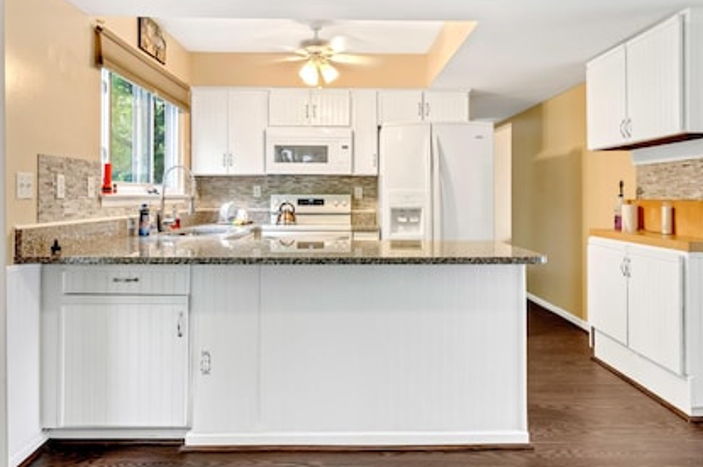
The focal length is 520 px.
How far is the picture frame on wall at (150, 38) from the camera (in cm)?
371.1
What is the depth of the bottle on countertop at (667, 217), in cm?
319.9
